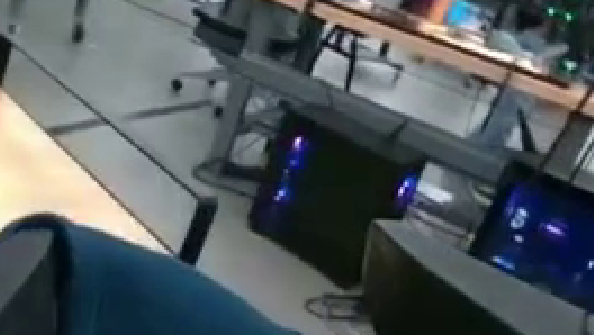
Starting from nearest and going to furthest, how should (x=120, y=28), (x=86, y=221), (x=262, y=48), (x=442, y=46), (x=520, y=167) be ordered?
1. (x=86, y=221)
2. (x=520, y=167)
3. (x=442, y=46)
4. (x=262, y=48)
5. (x=120, y=28)

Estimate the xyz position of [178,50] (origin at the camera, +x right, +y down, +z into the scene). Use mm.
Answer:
(-739, -728, 4459)

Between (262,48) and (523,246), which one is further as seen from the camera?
(262,48)

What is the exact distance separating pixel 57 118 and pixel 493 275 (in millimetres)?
3028

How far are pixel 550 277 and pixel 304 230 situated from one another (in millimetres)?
794

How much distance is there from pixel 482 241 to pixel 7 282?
2151 millimetres

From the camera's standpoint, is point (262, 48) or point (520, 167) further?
point (262, 48)

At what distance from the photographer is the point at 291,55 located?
9.825 ft

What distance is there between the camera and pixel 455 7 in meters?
2.758

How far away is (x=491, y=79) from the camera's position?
2.420 metres

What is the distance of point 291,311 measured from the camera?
223.0cm

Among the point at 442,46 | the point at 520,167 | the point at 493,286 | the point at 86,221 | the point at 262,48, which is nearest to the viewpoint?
the point at 493,286

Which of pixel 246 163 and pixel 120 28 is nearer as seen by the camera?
pixel 246 163

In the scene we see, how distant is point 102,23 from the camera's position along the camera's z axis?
4500 millimetres

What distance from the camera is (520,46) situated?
8.702 feet

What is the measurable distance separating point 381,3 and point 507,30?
1.424 feet

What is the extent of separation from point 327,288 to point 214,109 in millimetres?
1537

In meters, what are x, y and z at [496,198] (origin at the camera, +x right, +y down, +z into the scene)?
(0.518, 0.081, 2.126)

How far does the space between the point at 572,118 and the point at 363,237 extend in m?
0.707

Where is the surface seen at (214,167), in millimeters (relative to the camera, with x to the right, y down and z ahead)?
(-343, -1, 2974)

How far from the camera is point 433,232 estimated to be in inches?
98.95

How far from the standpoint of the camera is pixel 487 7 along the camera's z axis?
2746 mm

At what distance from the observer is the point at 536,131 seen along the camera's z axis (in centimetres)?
247.0
